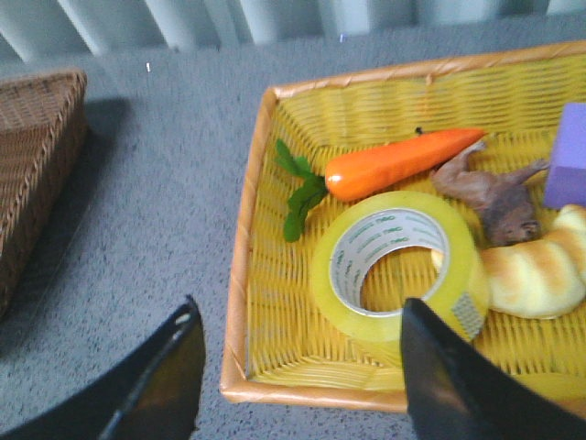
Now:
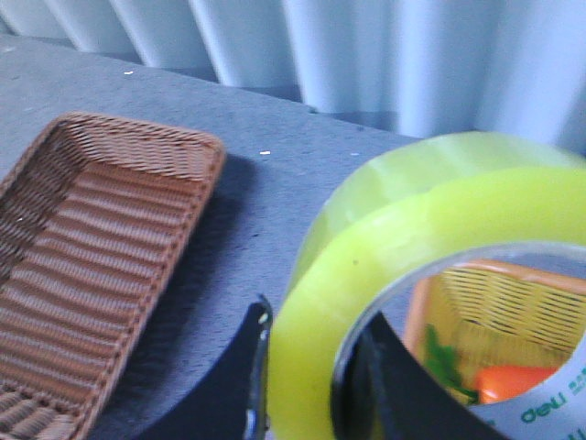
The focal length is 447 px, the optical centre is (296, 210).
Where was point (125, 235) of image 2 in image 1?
[10, 180]
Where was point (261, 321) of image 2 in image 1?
on the gripper
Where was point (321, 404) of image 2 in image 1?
on the gripper
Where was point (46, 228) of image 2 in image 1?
out of view
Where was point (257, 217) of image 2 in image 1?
[134, 136]
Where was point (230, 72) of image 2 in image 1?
[95, 37]
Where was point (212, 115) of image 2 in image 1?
hidden
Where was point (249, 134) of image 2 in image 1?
[120, 80]
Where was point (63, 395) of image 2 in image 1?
out of view
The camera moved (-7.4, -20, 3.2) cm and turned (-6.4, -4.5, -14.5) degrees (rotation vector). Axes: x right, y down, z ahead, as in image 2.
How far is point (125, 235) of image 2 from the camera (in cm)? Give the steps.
In image 1: (10, 180)
Lens distortion: small
Corrected for the turn = (10, 180) rotated by (6.4, 4.5, 14.5) degrees = (73, 67)
Disparity in y = 67 - 235 = -168 px
Pixels from centre = 67 - 210 = -143 px
Depth = (focal length * move down - pixels from centre * move ahead) / disparity = (447 * (-20) - (-143) * 3.2) / (-168) = (-8940 - (-457.6)) / (-168) = -8482.4 / (-168) = 50.5 cm
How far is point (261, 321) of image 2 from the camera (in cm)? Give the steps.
In image 1: it moves with the camera, so can't triangulate
Depth: about 9.2 cm
